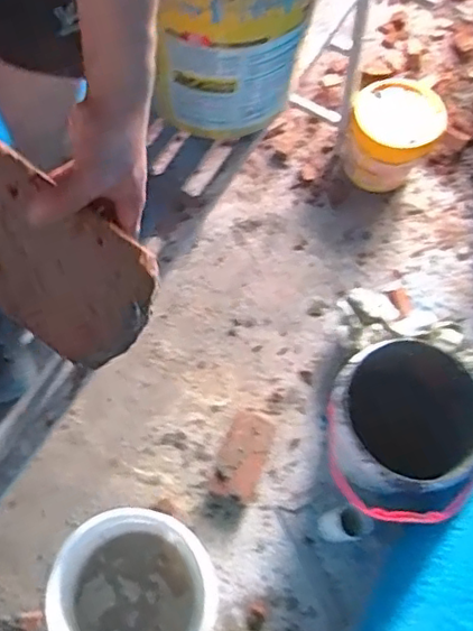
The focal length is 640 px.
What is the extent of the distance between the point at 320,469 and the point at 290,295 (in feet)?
1.66

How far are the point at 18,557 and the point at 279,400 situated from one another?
0.76m

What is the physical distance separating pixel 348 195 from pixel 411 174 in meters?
0.23

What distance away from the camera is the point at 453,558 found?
125.6cm

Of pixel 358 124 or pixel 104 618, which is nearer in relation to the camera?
pixel 104 618

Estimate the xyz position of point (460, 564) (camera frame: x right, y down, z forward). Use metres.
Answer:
(0.405, 0.453, 1.223)

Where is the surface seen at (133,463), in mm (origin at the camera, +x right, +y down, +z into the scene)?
(-269, 379, 1648)

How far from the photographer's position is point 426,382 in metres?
1.45

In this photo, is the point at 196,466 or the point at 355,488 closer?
the point at 355,488

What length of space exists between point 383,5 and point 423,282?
99.6cm

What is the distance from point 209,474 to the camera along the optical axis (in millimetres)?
1655

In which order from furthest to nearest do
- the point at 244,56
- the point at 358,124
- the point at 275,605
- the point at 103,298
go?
the point at 358,124
the point at 275,605
the point at 244,56
the point at 103,298

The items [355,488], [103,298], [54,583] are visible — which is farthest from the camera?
[355,488]

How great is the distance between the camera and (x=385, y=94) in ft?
6.05

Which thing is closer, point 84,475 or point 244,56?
point 244,56

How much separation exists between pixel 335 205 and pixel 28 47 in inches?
57.33

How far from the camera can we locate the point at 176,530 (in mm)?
1288

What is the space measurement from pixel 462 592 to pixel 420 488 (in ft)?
0.72

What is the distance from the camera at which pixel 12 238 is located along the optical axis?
0.51m

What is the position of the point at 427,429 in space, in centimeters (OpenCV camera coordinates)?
(40.0, 24.0, 140.0)

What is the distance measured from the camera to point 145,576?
56.23 inches

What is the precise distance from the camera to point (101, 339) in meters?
0.49

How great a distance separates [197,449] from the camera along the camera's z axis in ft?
5.49
